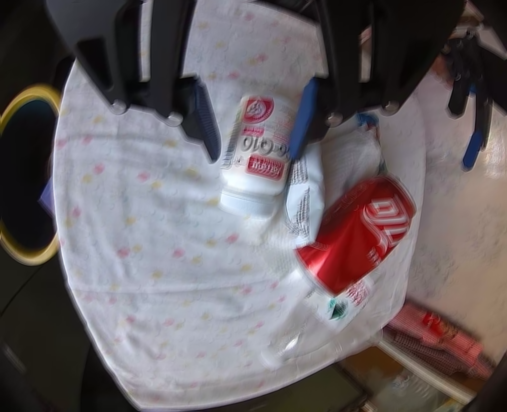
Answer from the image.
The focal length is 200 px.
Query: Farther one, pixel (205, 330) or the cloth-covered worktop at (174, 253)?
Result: pixel (205, 330)
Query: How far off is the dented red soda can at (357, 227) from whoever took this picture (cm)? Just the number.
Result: 13.8
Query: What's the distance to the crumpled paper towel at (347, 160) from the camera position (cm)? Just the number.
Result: 16.4
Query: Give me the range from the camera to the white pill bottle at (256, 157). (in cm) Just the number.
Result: 11.7
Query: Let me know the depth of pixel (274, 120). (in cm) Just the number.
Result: 11.7
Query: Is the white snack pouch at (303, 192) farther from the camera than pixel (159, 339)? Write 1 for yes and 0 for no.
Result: 0
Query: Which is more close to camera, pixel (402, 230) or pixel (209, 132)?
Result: pixel (209, 132)
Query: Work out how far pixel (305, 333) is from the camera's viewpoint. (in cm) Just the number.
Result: 16.8
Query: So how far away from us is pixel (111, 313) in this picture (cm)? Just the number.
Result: 13.1
